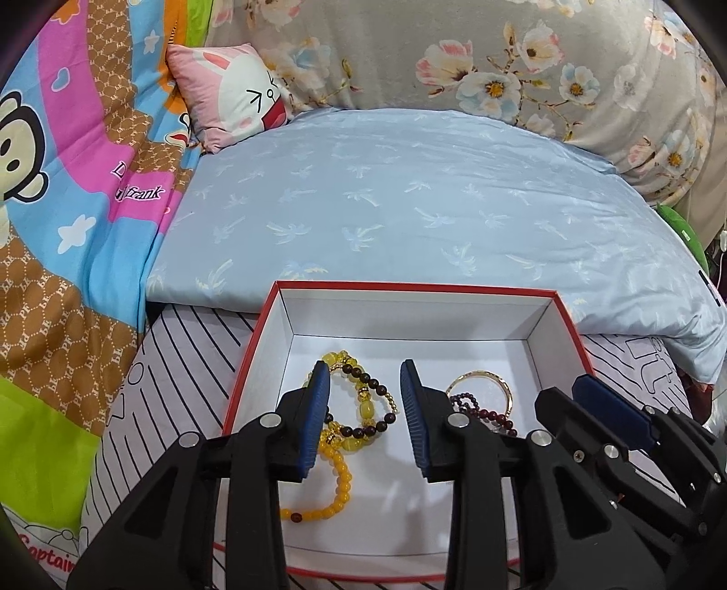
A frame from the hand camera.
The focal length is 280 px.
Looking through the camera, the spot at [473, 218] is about 327 mm away.
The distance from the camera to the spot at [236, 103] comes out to 538 mm.
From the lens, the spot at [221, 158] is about 508 mm away.
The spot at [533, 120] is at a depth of 704 mm.
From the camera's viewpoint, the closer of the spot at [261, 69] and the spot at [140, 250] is the spot at [140, 250].
